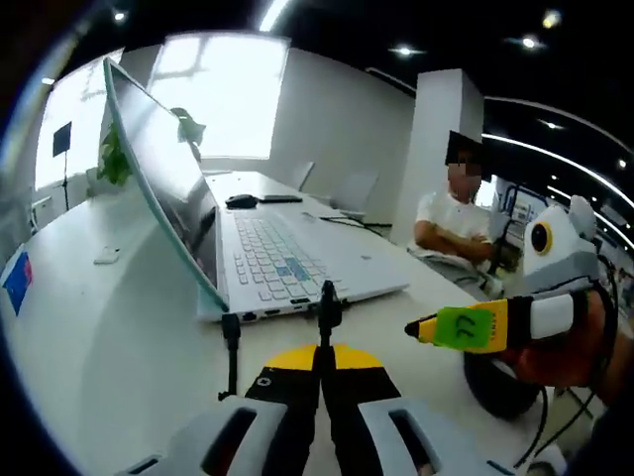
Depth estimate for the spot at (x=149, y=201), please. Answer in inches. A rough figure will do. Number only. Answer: 4
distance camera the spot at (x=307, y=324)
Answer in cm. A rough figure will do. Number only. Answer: 20
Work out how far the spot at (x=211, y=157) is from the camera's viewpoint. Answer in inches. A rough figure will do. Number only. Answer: 82
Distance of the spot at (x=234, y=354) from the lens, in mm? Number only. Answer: 131
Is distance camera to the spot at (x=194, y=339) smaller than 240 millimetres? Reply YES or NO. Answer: YES.
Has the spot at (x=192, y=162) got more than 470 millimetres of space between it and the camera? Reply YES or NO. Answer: NO.
